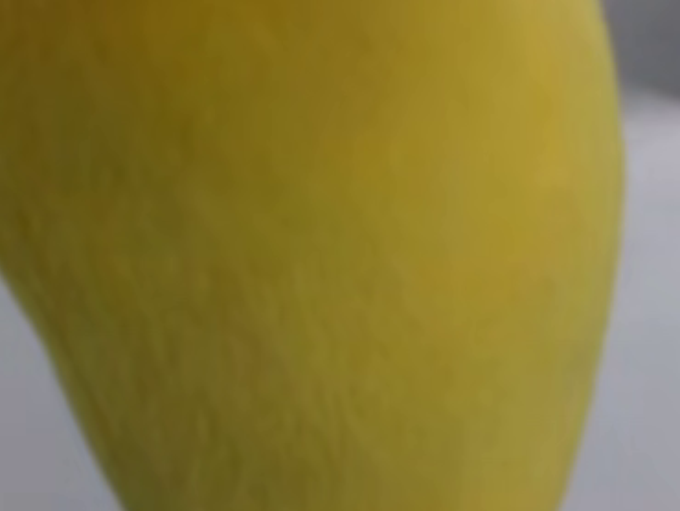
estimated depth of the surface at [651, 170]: 31.6 centimeters
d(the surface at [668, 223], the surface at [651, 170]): 1.7 centimeters
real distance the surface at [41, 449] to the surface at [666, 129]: 18.8 centimeters
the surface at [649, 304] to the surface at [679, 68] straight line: 6.6 centimeters
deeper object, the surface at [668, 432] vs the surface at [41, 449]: The surface at [668, 432]
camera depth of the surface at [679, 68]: 31.2 centimeters
